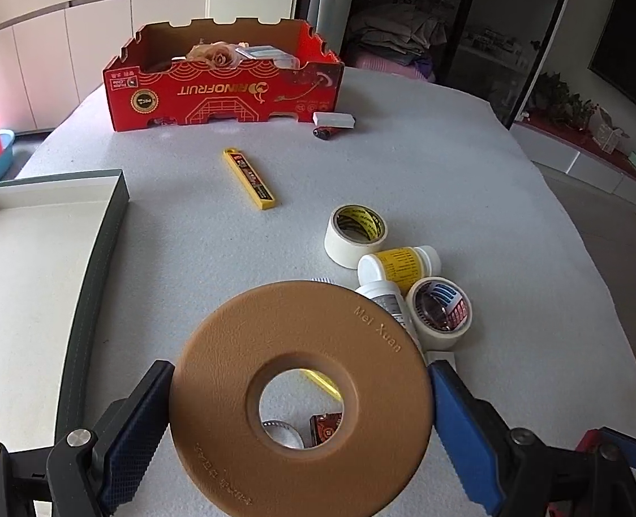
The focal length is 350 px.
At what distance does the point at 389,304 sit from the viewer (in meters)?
0.225

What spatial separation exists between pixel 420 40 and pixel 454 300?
42.44 inches

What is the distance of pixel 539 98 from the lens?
1.494m

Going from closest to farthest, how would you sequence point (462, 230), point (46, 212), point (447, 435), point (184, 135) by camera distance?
point (447, 435) < point (46, 212) < point (462, 230) < point (184, 135)

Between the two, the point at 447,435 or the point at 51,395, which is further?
the point at 51,395

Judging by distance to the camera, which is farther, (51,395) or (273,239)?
(273,239)

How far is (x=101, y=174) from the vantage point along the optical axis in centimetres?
27.0

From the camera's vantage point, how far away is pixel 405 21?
97.1cm

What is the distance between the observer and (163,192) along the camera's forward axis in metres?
0.313

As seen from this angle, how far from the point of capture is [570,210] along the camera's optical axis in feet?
5.058

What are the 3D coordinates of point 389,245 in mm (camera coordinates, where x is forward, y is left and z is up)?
(315, -66, 12)

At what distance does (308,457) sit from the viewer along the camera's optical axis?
0.089 meters

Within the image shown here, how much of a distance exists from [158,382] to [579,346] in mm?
373

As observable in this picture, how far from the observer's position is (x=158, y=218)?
28.9cm

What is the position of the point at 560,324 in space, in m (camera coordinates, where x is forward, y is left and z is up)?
(0.291, -0.252, -0.064)

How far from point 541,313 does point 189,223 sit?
35.0 cm

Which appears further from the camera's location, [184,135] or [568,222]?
[568,222]

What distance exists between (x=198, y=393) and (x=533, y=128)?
1.941 metres

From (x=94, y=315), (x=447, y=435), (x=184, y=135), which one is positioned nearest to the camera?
(x=447, y=435)

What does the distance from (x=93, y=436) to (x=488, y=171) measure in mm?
512

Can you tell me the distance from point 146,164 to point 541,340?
0.441 m

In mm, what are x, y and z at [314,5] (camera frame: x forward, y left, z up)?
(809, 0, 727)

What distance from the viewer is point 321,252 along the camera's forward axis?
0.969ft
